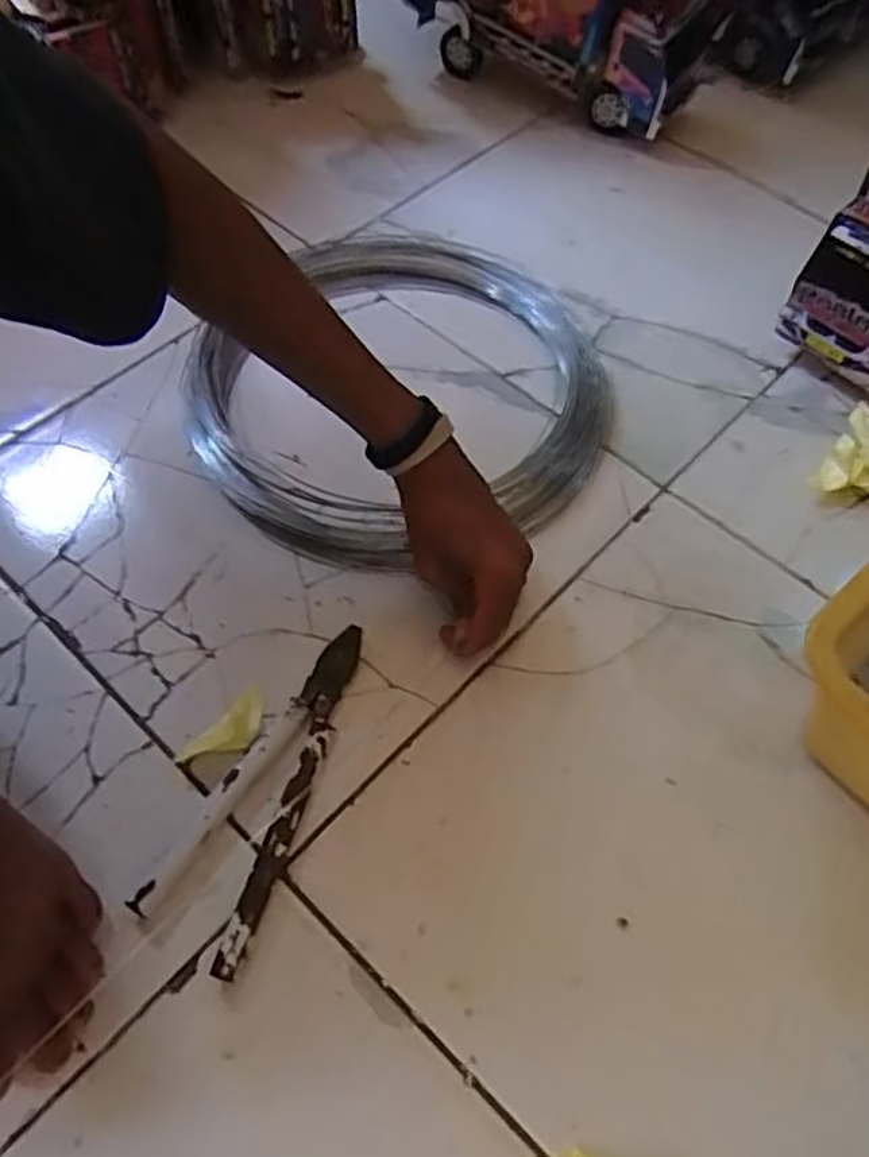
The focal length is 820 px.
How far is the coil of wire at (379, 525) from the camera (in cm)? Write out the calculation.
Edges: (186, 396), (613, 396)
Real size parallel to the image plane ≈ 35.0 cm
Apparent size = 613 - 186 = 427 px
Distance = focal length × real size / apparent size = 820 × 35.0 / 427 = 67.2 cm
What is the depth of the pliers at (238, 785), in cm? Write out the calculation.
Edges: (362, 628), (139, 920)
Real size parallel to the image plane ≈ 22.7 cm
Apparent size = √((362 - 139)² + (920 - 628)²) = 367 px
Distance = focal length × real size / apparent size = 820 × 22.7 / 367 = 50.7 cm
